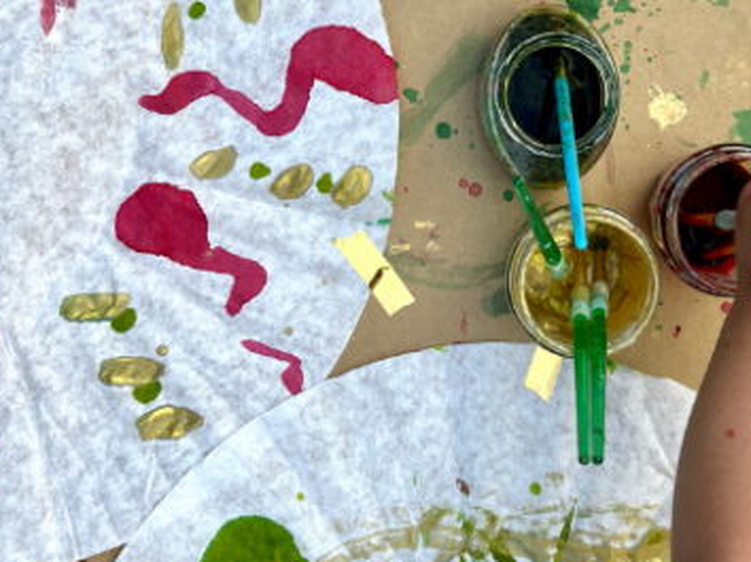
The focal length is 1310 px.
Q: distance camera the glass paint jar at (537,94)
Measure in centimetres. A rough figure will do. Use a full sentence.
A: The distance from the camera to the glass paint jar at (537,94) is 55 centimetres.
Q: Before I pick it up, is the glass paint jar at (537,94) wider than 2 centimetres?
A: Yes.
